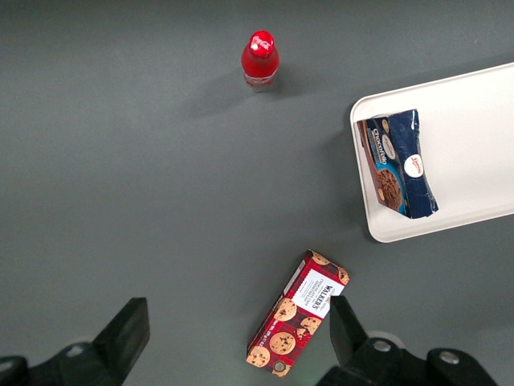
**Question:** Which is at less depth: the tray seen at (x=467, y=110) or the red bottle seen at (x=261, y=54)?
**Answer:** the red bottle

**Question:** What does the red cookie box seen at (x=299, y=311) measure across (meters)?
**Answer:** approximately 0.081 m

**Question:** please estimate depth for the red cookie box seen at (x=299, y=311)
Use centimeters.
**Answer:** approximately 51.9 cm

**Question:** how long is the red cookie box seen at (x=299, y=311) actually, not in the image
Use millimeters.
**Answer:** approximately 218 mm

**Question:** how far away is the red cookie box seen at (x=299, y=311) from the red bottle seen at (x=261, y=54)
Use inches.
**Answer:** approximately 15.6 in

